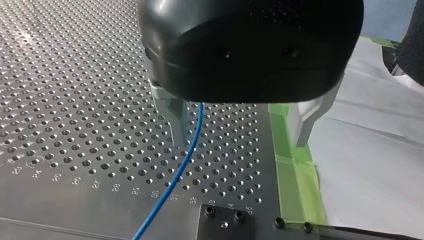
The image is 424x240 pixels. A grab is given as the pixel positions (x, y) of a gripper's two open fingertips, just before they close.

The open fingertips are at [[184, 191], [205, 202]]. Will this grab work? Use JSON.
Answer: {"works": false, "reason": "misses"}

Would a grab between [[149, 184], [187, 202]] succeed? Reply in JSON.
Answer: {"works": true}

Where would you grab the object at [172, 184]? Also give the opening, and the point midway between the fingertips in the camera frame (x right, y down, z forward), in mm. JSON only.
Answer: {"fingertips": [[160, 181], [184, 192]], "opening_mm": 28, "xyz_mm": [-46, 61, 323]}

